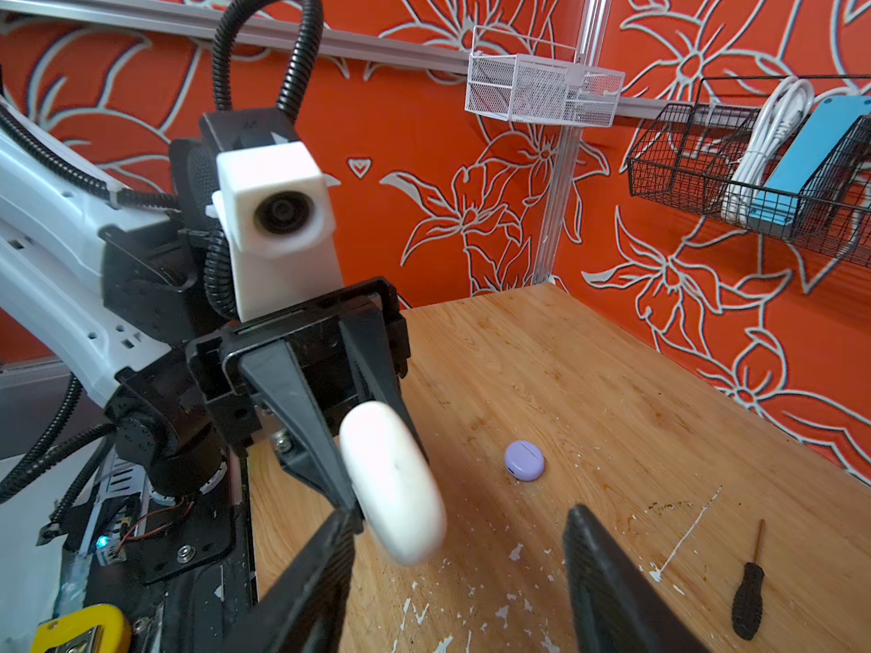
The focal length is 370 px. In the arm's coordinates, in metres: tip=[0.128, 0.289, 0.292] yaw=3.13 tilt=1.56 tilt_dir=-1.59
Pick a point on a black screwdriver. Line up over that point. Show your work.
Black screwdriver: pixel (749, 592)
Spot straight below the gripper: below the image
Offset right in the image ≈ 0.300 m
Offset up in the image ≈ 0.130 m
Image right, in the arm's axes = (cos(yaw), sin(yaw)) = (cos(3.13), sin(3.13)) = (-1.000, 0.012)
Image up, in the arm's axes = (-sin(yaw), cos(yaw)) = (-0.012, -1.000)
Move = offset right × image right + offset up × image up = 0.300 × (-1.000, 0.012) + 0.130 × (-0.012, -1.000) = (-0.302, -0.126) m
Goal = tip + move = (0.128, 0.289) + (-0.302, -0.126) = (-0.174, 0.163) m
Distance to move = √((-0.302)² + (-0.126)²) = 0.327 m
Lined up before moving (within 0.02 m)? 0.327 ≥ 0.02, so no
